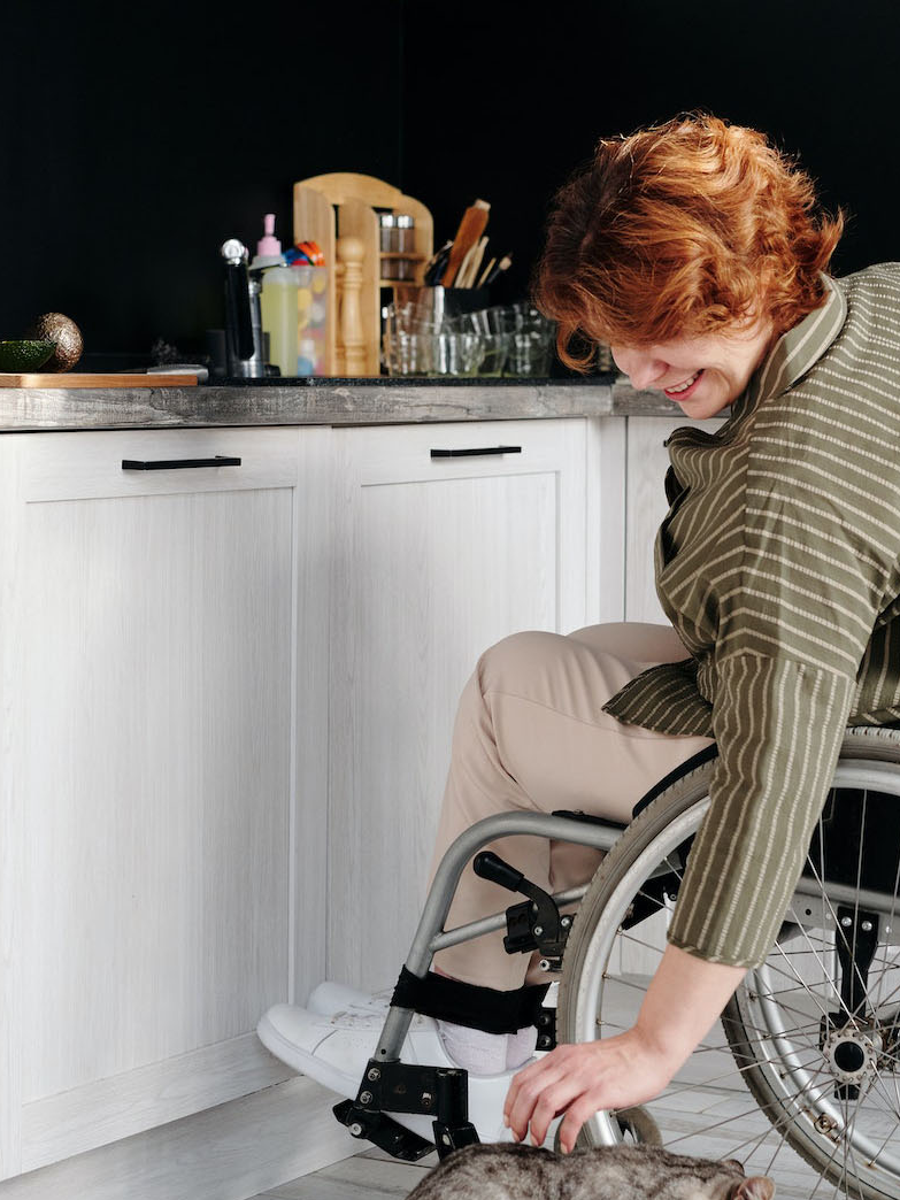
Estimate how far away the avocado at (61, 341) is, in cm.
261.1
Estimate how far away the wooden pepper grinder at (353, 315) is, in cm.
349.2
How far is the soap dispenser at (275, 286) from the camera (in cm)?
333.6
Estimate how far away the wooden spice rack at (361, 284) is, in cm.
352.3
